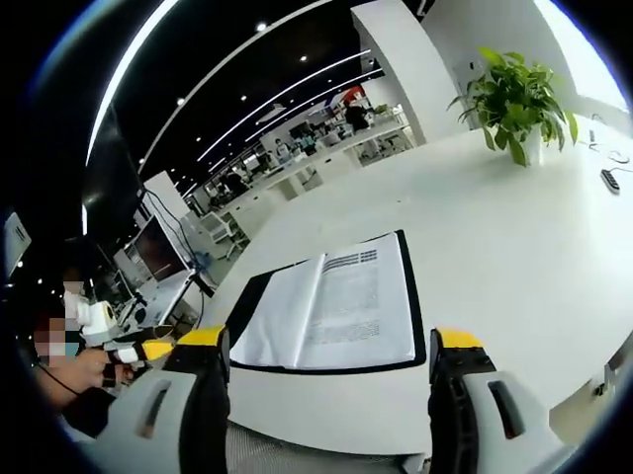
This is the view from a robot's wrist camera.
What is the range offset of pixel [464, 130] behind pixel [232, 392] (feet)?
approx. 5.8 feet

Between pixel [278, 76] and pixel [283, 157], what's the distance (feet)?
approx. 7.6 feet

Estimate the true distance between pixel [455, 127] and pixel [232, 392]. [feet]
approx. 10.5 feet

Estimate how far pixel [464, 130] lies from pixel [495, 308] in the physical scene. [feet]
approx. 9.7 feet

